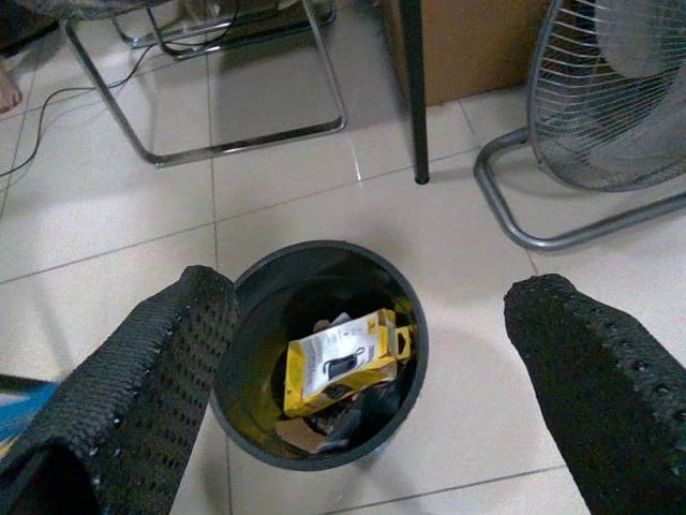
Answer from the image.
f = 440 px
Tell me how far into the scene the surface at (x=238, y=155) sits, measured from the camera.
93.7 cm

Quick one: depth of the yellow box at (x=343, y=359)?
58.7 cm

Say the depth of the surface at (x=605, y=25).
41.6 cm

